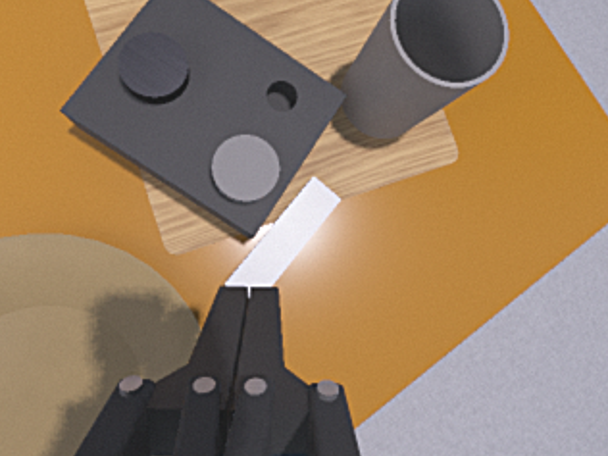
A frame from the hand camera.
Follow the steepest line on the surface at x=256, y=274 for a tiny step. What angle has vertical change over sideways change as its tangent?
0 degrees
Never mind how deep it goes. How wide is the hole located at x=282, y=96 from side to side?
24 mm
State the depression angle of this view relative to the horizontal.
79 degrees
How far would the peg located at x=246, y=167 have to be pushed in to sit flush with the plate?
13 mm
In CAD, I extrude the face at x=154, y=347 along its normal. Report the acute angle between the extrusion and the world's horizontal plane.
73 degrees
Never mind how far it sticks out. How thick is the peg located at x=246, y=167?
47 mm
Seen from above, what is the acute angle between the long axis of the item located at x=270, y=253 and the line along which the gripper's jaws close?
53 degrees
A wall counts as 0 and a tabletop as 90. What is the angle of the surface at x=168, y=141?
90 degrees
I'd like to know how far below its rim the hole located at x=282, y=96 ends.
23 mm
